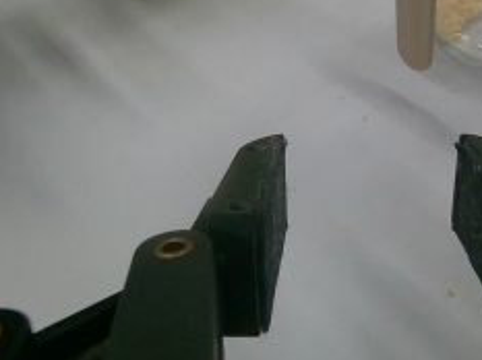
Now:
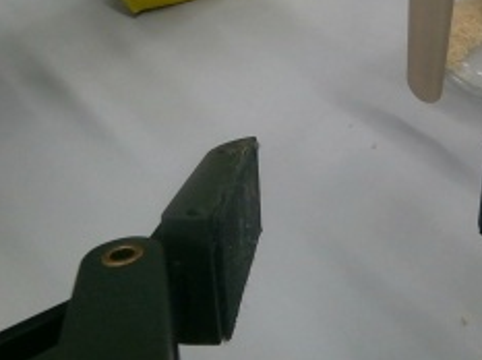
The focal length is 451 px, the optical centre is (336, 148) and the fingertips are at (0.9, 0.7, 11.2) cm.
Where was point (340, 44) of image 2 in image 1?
[335, 19]
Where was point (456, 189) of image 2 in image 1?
[449, 161]
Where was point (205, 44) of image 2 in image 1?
[202, 21]
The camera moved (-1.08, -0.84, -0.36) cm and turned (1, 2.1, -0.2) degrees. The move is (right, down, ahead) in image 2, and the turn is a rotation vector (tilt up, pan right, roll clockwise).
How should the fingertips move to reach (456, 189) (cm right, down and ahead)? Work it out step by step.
In image 1: (449, 161)
Lens distortion: small
With the camera's turn undone = (449, 161) rotated by (-1, -2.1, 0.2) degrees = (432, 169)
Disparity in x = 432 - 456 = -24 px
Pixels from centre = 432 - 336 = 96 px
Depth = (focal length × move right - pixels from centre × move ahead) / disparity = (451 × (-1.08) - 96 × (-0.36)) / (-24) = (-487.08 - (-34.56)) / (-24) = -452.52 / (-24) = 18.9 cm
Right of the camera = (x - centre x) × depth / focal length = (456 - 336) × 18.9 / 451 = 5.0 cm
Down from the camera = (y - centre y) × depth / focal length = (189 - 148) × 18.9 / 451 = 1.7 cm
Offset = (right, down, depth) - fingertips = (5.0, 1.7, 18.9) - (0.9, 0.7, 11.2) = (4.1, 1.0, 7.7) cm
Between the fingers? no
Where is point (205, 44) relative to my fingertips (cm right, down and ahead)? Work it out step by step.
In image 1: (202, 21)
Lens distortion: small
With the camera's turn undone = (202, 21) rotated by (-1, -2.1, 0.2) degrees = (185, 28)
Disparity in x = 185 - 205 = -20 px
Pixels from centre = 185 - 336 = -151 px
Depth = (focal length × move right - pixels from centre × move ahead) / disparity = (451 × (-1.08) - (-151) × (-0.36)) / (-20) = (-487.08 - 54.36) / (-20) = -541.44 / (-20) = 27.1 cm
Right of the camera = (x - centre x) × depth / focal length = (205 - 336) × 27.1 / 451 = -7.9 cm
Down from the camera = (y - centre y) × depth / focal length = (44 - 148) × 27.1 / 451 = -6.2 cm
Offset = (right, down, depth) - fingertips = (-7.9, -6.2, 27.1) - (0.9, 0.7, 11.2) = (-8.8, -6.9, 15.9) cm
Between the fingers? no
